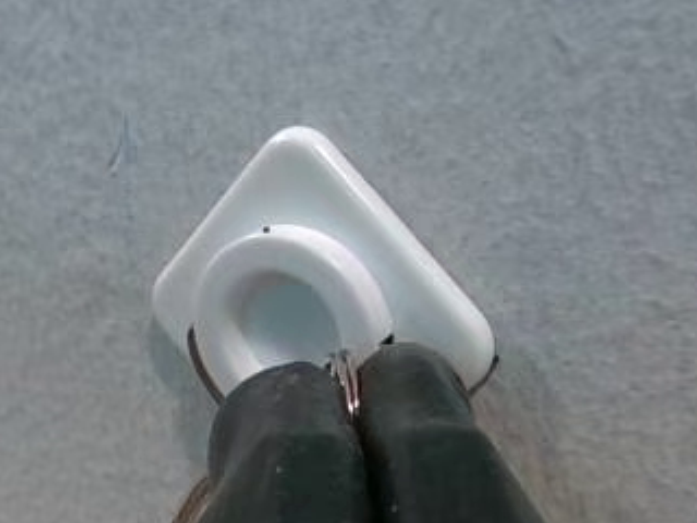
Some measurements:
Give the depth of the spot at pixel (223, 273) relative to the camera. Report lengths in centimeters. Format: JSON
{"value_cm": 12}
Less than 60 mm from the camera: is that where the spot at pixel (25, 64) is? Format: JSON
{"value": false}
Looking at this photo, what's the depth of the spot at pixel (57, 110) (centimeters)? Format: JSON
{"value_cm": 14}
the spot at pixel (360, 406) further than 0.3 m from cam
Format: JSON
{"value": false}
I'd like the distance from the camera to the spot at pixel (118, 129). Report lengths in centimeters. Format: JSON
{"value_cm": 13}
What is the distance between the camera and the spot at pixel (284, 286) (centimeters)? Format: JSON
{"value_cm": 12}
